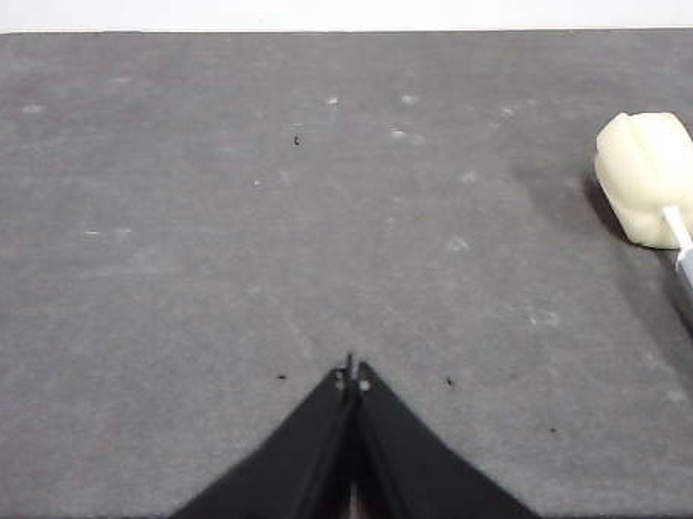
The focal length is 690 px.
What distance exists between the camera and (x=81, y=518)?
24.1 cm

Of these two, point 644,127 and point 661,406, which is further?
point 644,127

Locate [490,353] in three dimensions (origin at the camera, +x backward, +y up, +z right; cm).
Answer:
(-31.2, -4.2, 6.5)

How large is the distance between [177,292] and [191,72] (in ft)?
1.088

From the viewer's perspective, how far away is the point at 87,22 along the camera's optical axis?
0.702 m

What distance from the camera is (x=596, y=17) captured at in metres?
0.721

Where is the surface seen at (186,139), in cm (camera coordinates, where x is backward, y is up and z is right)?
(-50.0, 8.7, -11.5)

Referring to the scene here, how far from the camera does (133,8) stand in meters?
0.697

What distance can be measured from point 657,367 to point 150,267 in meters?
0.251

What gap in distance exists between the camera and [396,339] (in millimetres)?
319

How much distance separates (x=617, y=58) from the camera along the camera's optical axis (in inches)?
25.72

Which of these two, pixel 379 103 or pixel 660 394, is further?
pixel 379 103

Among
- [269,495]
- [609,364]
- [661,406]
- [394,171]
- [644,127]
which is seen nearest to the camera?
[269,495]

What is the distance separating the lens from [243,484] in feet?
0.285

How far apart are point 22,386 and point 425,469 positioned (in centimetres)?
25.1

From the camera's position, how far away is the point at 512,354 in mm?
311

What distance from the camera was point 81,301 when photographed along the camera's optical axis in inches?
13.46

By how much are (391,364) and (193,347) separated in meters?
0.090

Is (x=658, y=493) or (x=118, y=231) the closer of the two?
(x=658, y=493)

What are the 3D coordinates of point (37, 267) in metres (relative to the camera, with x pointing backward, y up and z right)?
(-0.366, -0.004, -0.162)

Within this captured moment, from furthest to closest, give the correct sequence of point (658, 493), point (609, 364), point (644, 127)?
point (644, 127)
point (609, 364)
point (658, 493)

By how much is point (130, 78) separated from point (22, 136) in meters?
0.131

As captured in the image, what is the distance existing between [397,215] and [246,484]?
13.09 inches
